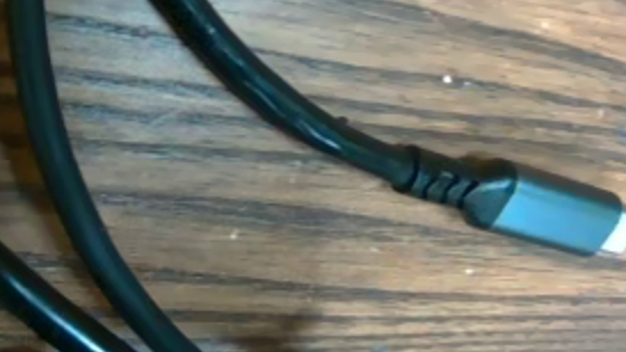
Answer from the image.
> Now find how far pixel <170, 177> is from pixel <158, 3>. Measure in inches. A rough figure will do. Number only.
1
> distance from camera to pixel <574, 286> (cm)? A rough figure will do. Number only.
13
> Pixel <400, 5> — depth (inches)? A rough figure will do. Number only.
4
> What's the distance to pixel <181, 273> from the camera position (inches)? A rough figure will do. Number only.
4
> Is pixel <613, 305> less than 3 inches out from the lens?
no
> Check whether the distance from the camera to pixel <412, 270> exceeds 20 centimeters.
no
